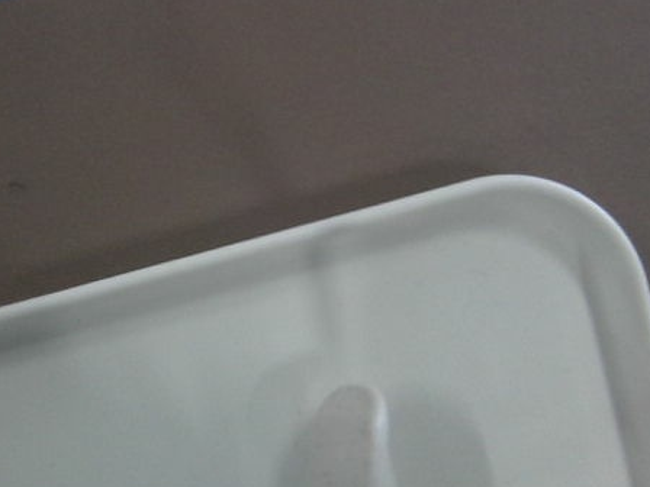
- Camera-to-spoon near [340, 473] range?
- It's 0.158 meters away.
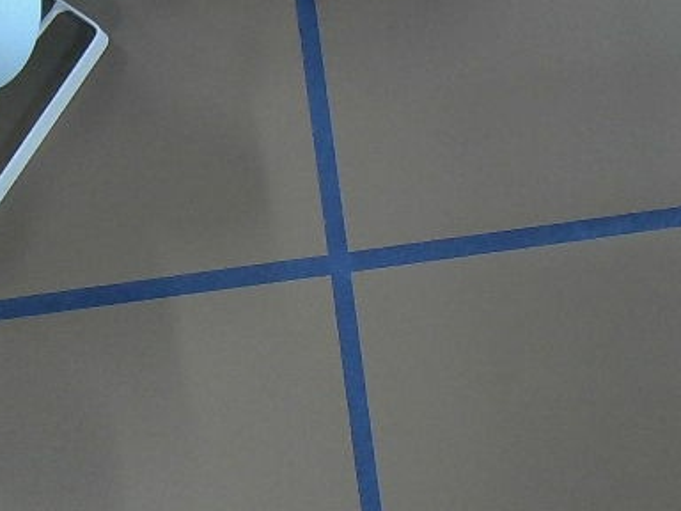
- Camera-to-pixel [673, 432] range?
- It's 0.399 meters away.
